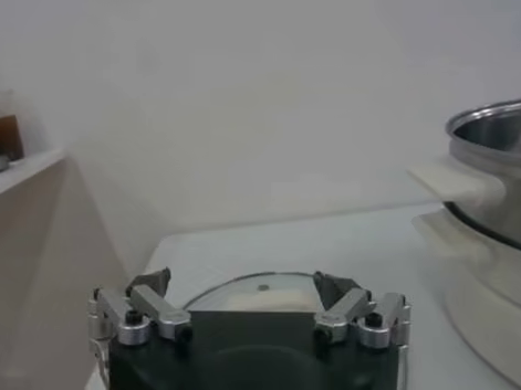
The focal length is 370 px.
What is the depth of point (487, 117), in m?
0.403
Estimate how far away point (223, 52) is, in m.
0.640
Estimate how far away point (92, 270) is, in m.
0.801
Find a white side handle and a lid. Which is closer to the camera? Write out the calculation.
White side handle: pixel (455, 181), depth ≈ 30.4 cm
Lid: pixel (266, 292), depth ≈ 50.7 cm
Depths: 30.4 < 50.7
Answer: white side handle
